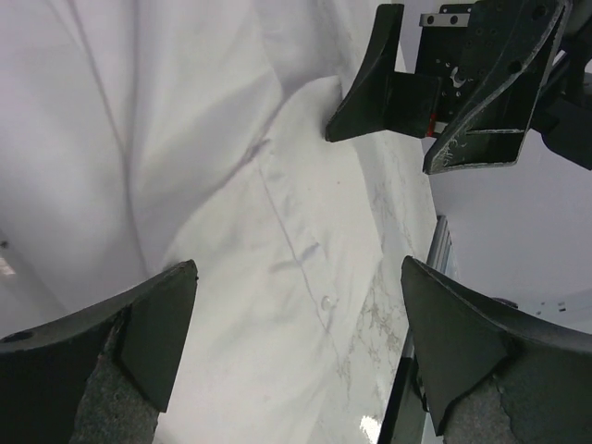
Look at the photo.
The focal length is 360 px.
Q: depth from camera for the surface at (204, 351)
(in millimetres) Roughly is fine.
A: 202
Q: depth from camera for the surface at (464, 414)
(in millimetres) Roughly is fine.
A: 90
Q: depth from camera for the surface at (252, 255)
(in millimetres) Roughly is fine.
A: 236
